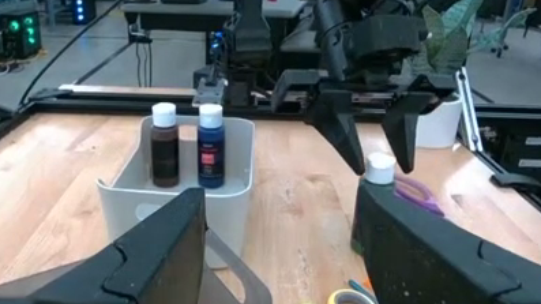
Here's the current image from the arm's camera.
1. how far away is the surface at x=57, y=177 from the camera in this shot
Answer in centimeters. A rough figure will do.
55 cm.
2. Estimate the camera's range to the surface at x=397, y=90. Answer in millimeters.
444 mm.
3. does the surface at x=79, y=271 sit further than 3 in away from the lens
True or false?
False.
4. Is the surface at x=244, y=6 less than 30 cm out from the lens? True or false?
False.
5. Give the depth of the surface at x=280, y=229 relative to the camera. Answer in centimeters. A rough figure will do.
47 cm.
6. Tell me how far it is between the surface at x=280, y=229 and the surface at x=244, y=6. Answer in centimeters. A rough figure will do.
39 cm.
